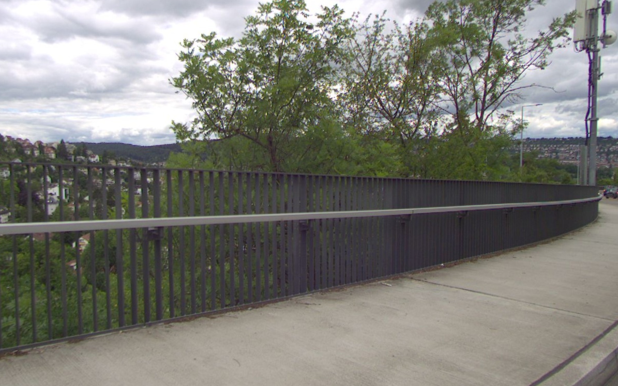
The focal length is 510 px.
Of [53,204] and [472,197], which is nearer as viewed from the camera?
[53,204]

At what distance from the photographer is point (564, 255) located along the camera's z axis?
9.96 m

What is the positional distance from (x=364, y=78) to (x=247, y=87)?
12.1 feet

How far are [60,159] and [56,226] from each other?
488 mm

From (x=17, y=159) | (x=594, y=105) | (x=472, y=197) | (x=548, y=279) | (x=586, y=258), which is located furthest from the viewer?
(x=594, y=105)

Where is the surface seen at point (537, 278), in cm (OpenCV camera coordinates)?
(307, 112, 753)

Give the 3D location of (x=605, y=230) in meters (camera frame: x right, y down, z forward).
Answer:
(8.05, 1.00, 15.40)

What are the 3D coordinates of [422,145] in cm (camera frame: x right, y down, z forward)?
(259, -106, 1244)

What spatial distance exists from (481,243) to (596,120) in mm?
19097

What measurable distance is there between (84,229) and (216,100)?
4598 mm

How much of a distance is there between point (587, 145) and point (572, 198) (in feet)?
42.4

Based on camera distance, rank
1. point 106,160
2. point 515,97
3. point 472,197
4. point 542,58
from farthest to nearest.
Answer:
point 515,97 → point 542,58 → point 472,197 → point 106,160

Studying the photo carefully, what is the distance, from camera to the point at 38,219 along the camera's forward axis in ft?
10.9

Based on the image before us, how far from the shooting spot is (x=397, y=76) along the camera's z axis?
39.7ft

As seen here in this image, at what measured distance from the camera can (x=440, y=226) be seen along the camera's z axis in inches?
324

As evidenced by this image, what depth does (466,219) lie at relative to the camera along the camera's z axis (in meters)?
8.98

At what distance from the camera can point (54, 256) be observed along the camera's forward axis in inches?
244

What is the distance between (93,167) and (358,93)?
855 centimetres

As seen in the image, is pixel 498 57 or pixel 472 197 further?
pixel 498 57

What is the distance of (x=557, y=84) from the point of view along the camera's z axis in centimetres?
1309

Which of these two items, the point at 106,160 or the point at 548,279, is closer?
the point at 106,160

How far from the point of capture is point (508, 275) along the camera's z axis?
7587mm

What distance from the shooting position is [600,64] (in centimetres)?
2503
